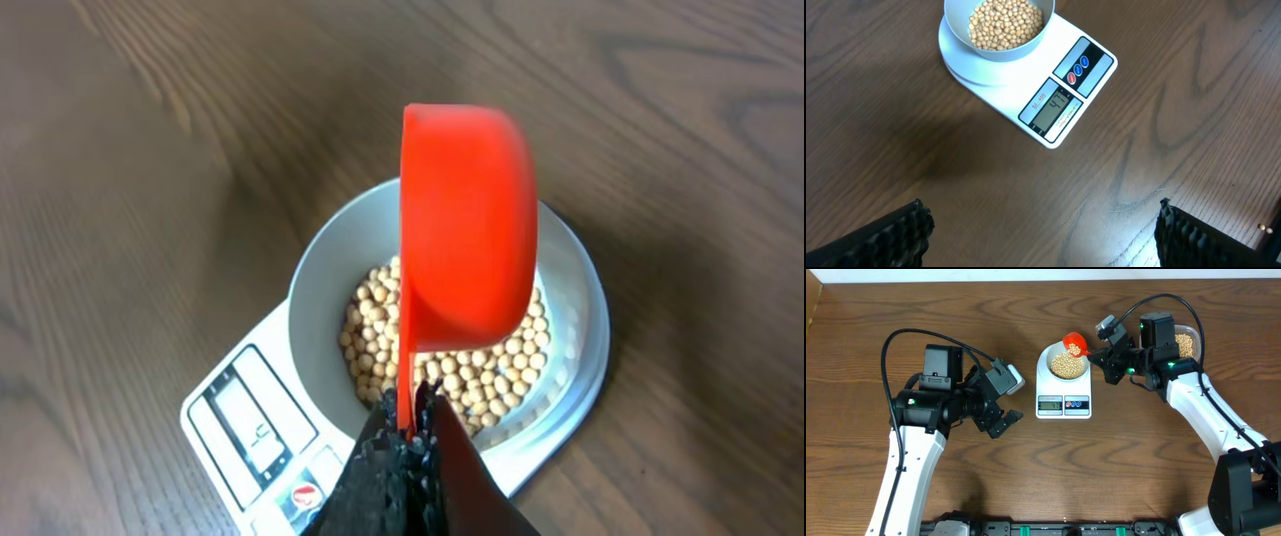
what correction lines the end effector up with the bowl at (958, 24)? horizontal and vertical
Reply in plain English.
Before approaching the bowl at (958, 24), the arm must first move 9.7 cm to the left and 6.4 cm up.

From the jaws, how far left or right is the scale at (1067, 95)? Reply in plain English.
The left/right gap between the gripper fingers and the scale at (1067, 95) measures 2.9 cm to the right.

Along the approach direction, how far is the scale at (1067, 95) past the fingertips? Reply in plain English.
The forward offset of the scale at (1067, 95) from the gripper's fingertips along the approach axis is 22.6 cm.

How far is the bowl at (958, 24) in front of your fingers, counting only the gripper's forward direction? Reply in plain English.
Depth-wise, along the approach, the bowl at (958, 24) lies in front of the fingers by 22.6 cm.

